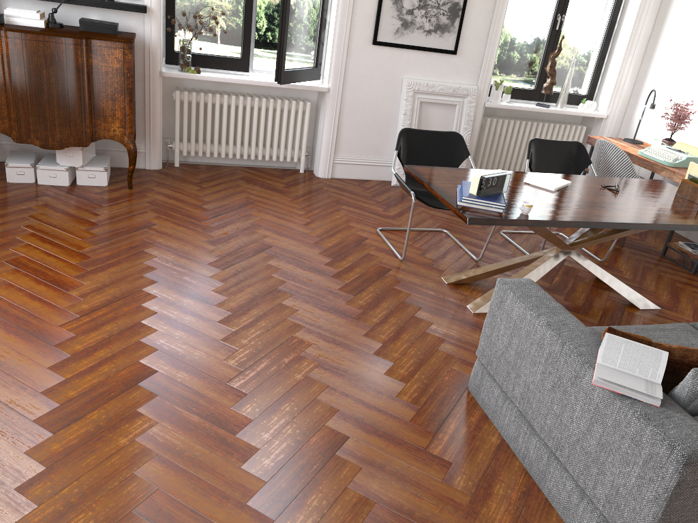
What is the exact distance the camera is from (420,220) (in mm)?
5448

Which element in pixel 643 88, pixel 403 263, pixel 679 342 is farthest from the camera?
pixel 643 88

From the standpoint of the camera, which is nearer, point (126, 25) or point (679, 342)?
point (679, 342)

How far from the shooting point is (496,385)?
2.91 m

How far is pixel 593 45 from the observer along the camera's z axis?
22.0 feet

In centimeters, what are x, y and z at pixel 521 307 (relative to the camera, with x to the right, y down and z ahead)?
(77, 15, 270)

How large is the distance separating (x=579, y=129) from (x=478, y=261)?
316cm

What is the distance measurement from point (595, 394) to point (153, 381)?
194cm

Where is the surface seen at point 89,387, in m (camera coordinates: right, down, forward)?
(-1.18, 0.51, 2.76)

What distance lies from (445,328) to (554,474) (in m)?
1.35

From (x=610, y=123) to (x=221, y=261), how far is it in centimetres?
499

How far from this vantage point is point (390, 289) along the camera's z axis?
13.4ft

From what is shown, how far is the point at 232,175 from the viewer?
5892 mm

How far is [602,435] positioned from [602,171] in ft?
12.4

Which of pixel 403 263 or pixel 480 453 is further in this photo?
pixel 403 263

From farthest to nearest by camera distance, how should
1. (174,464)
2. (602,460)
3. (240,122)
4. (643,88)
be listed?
(643,88), (240,122), (174,464), (602,460)

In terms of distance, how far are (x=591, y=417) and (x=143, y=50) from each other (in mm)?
4741

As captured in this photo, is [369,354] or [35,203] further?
[35,203]

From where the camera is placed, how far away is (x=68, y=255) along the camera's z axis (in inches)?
154

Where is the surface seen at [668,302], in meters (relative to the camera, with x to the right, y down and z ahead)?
(2.40, 0.21, 4.54)

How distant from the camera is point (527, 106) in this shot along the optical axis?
650 cm

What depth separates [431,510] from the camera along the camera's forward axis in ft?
7.78

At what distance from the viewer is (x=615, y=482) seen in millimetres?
2145
